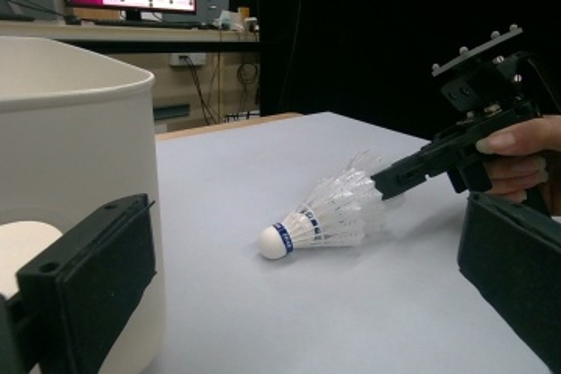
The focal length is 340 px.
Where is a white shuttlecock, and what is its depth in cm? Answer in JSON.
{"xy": [338, 215], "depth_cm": 27.0}
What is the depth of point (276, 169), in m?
0.44
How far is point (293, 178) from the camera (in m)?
0.42
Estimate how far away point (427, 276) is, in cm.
26.1
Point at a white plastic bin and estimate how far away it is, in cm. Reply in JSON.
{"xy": [47, 142], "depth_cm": 9.8}
